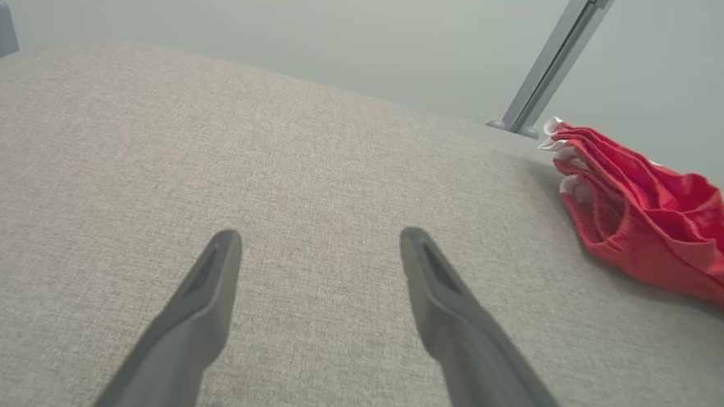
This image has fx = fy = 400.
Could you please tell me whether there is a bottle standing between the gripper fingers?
No, there is nothing standing between the gripper fingers.
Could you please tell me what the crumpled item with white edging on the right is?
It appears to be a folded piece of red cloth, possibly a garment.
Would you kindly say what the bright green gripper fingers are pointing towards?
The fingers are grey, not green.
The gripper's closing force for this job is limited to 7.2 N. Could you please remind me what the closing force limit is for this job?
The closing force limit for this job is 7.2 N.
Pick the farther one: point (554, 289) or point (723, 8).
Point (723, 8).
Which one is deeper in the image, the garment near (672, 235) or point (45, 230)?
The garment near (672, 235).
